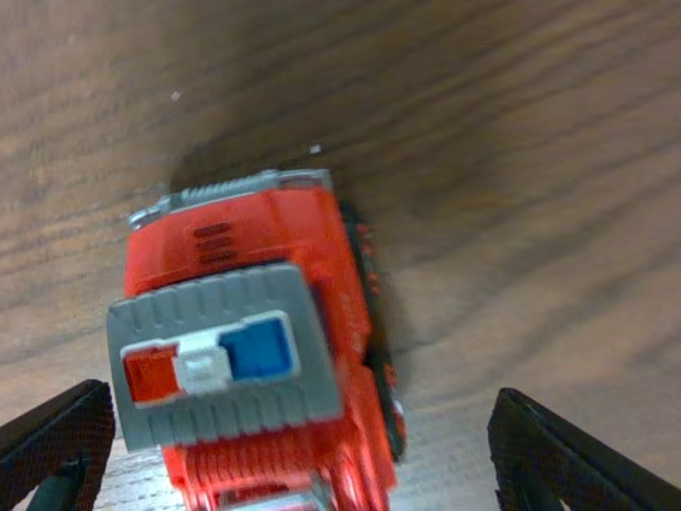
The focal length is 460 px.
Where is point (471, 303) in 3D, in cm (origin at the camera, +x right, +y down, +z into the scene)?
(4.0, 1.5, 14.8)

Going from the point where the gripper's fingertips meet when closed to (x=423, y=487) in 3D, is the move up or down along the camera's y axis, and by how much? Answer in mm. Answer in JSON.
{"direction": "down", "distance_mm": 43}

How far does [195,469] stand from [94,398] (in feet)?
0.094

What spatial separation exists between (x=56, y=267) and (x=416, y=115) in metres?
0.125

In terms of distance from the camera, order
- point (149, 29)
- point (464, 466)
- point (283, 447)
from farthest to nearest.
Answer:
point (464, 466) → point (149, 29) → point (283, 447)

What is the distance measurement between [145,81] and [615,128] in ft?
0.463

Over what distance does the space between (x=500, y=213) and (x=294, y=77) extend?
0.075m

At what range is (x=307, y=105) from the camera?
13.8 centimetres

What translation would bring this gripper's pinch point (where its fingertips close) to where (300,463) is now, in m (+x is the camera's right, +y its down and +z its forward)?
(0.001, 0.011, 0.006)

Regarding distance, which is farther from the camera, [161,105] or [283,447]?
[161,105]

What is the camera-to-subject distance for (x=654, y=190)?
0.477 feet

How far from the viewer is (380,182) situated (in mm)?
142

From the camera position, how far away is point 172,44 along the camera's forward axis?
0.134m

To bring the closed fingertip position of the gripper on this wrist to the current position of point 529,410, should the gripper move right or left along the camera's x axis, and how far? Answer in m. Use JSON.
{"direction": "right", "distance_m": 0.042}

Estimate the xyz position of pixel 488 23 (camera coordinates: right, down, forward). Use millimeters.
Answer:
(43, -67, 137)

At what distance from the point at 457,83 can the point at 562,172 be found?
4.1 cm

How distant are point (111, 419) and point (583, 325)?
0.137 meters

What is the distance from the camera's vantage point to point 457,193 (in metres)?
0.144

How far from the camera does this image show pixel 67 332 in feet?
0.478

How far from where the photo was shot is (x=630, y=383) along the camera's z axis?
15.4 centimetres

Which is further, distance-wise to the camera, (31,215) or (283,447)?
(31,215)

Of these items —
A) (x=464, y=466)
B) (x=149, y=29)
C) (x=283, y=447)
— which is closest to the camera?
(x=283, y=447)

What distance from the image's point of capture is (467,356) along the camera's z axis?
15.1 centimetres

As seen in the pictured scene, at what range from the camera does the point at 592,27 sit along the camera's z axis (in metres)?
0.138

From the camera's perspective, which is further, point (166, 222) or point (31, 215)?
point (31, 215)

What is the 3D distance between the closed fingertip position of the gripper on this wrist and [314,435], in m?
0.009

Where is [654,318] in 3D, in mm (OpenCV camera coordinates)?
(96, 19, 151)
